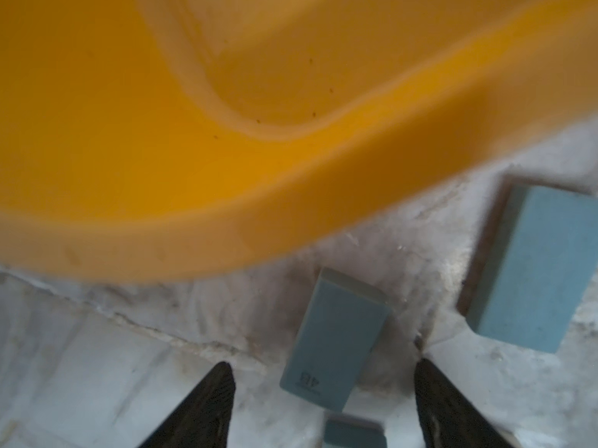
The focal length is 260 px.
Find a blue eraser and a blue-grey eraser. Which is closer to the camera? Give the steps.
Blue eraser: pixel (343, 434), depth ≈ 10.0 cm
Blue-grey eraser: pixel (556, 228), depth ≈ 7.0 cm
Comparison: 7.0 < 10.0
Closer to the camera: blue-grey eraser
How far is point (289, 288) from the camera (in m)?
0.094
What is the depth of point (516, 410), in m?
0.093
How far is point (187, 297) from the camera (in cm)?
10.0
